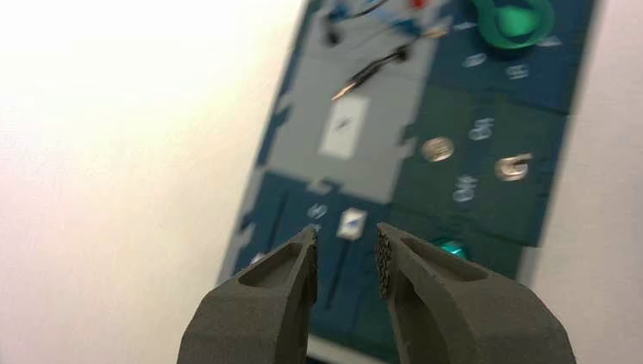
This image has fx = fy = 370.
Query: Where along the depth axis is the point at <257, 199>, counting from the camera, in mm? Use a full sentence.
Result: The point at <257, 199> appears at a camera distance of 288 millimetres.
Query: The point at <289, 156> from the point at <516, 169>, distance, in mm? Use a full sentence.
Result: The segment joining the point at <289, 156> and the point at <516, 169> has a length of 168 millimetres.
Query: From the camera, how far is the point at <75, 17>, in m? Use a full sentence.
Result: In camera coordinates, the point at <75, 17> has a depth of 0.425 metres.
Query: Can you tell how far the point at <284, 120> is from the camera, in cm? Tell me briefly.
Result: The point at <284, 120> is at a depth of 29.3 centimetres.
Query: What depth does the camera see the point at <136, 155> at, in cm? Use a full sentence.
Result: The z-distance from the camera to the point at <136, 155> is 39.9 centimetres.
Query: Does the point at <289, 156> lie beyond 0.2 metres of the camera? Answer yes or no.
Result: Yes.
